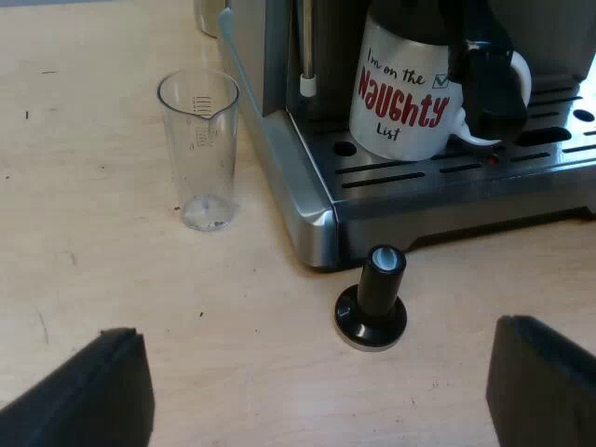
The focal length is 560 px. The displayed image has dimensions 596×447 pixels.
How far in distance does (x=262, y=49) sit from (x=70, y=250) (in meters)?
0.205

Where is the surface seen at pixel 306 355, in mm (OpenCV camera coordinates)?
(1, 77, 370)

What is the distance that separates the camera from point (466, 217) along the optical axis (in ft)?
1.387

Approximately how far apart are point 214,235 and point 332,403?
159mm

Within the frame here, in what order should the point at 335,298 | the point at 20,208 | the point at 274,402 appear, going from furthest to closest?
1. the point at 20,208
2. the point at 335,298
3. the point at 274,402

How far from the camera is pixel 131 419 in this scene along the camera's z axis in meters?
0.107

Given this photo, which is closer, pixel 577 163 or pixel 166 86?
pixel 166 86

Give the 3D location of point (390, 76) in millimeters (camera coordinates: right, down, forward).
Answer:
(57, -107, 377)

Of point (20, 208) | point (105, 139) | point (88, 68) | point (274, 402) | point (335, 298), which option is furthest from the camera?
point (88, 68)

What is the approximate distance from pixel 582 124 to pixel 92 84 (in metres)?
0.444

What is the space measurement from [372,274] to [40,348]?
213 millimetres

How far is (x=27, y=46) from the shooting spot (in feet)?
1.895

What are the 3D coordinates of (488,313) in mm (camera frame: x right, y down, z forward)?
(131, 54, 406)

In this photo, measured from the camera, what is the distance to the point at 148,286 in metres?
0.395

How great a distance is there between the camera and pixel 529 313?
0.410 meters

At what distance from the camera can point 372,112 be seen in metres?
0.404

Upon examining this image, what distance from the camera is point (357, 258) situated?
41.4 centimetres

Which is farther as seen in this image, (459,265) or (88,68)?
(88,68)

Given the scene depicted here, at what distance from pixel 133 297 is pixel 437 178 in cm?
23.1

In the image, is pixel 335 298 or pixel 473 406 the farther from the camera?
pixel 335 298

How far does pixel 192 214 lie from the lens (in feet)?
1.390

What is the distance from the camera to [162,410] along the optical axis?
337 millimetres

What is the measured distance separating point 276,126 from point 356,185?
0.090 m
